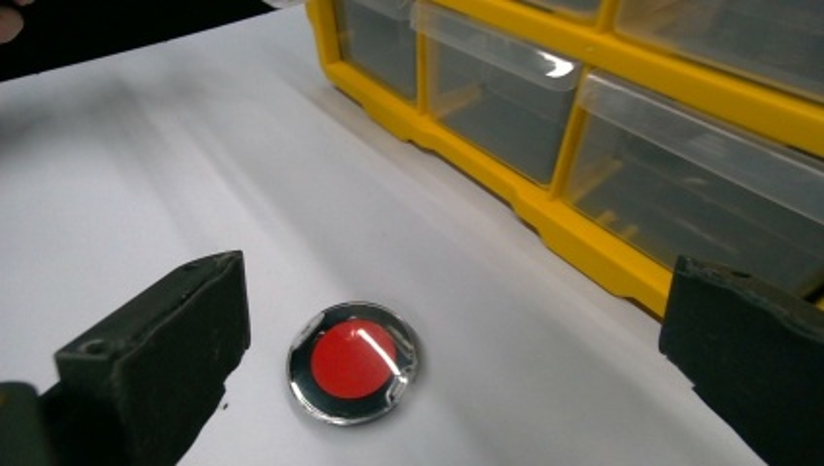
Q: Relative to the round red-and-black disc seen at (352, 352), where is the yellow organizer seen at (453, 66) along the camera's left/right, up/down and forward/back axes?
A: right by 56 mm, up by 164 mm and forward by 61 mm
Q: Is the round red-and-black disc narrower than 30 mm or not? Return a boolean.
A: false
